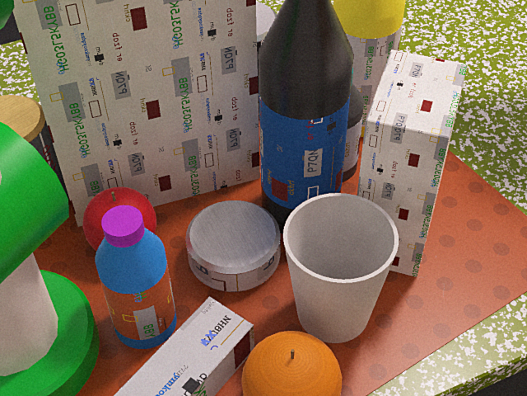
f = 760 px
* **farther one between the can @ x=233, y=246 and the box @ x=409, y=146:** the can
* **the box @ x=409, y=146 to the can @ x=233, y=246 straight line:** 18cm
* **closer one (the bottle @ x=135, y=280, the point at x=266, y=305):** the bottle @ x=135, y=280
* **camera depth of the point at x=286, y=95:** 60cm
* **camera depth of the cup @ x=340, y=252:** 66cm
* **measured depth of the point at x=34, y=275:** 56cm
